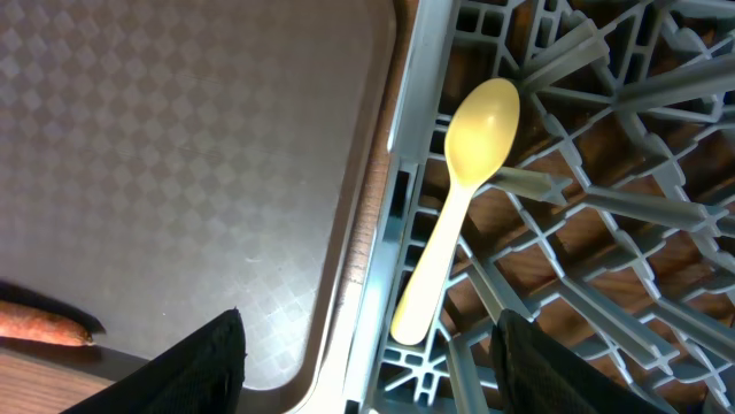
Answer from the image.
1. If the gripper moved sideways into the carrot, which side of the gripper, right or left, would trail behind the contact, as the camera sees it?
right
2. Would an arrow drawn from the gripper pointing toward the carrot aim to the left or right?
left
